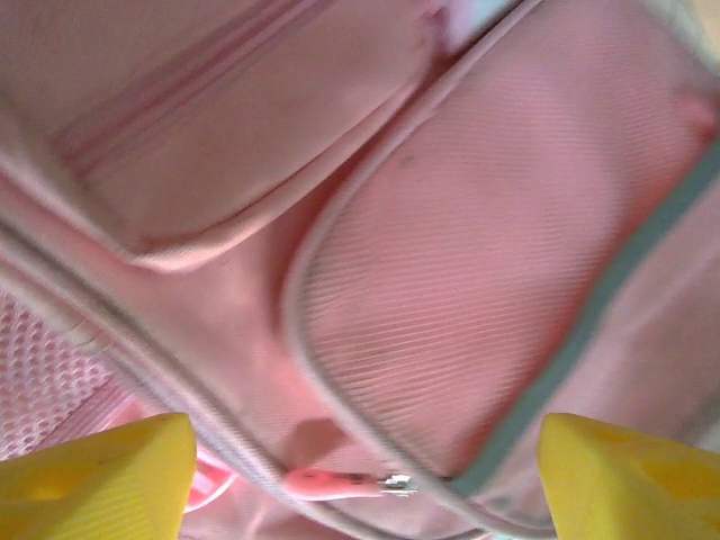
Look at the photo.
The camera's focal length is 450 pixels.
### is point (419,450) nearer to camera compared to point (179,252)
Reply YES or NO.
NO.

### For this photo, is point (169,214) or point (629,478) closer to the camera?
Point (629,478).

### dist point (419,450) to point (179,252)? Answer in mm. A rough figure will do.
96mm.

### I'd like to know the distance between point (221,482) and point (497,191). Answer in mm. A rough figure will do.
141mm.

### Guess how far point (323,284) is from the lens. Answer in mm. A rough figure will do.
134mm.

